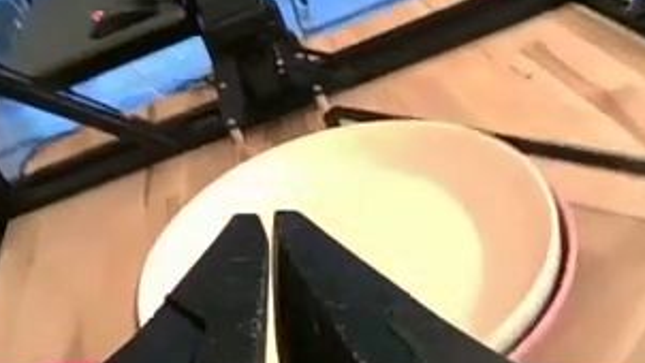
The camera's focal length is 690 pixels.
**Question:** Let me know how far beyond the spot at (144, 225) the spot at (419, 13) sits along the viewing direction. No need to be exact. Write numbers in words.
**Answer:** Nine inches.

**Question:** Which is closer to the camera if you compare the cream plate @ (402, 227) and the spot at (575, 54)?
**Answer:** The cream plate @ (402, 227).

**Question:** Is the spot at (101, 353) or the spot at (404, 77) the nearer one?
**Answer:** The spot at (101, 353).

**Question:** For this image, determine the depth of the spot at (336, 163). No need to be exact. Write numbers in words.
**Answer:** Fifteen inches.

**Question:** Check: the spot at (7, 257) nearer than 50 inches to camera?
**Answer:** Yes.

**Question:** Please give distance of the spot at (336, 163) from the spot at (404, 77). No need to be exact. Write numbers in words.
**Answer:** Eighteen inches.

